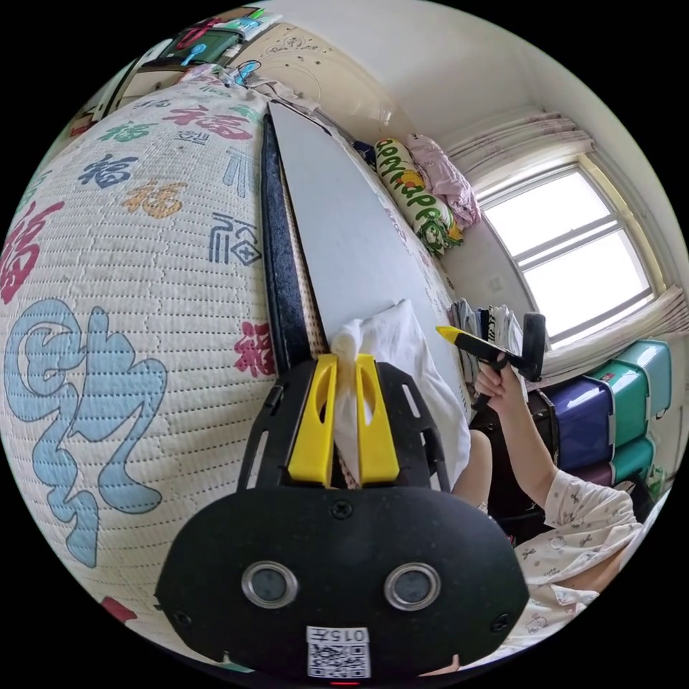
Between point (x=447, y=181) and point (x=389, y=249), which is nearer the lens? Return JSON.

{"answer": "point (x=389, y=249)"}

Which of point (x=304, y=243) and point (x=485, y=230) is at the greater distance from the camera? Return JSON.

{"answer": "point (x=485, y=230)"}

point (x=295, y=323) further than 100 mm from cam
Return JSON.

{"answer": true}

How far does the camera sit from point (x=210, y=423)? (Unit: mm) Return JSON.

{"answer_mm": 155}

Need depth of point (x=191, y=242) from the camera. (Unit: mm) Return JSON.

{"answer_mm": 178}

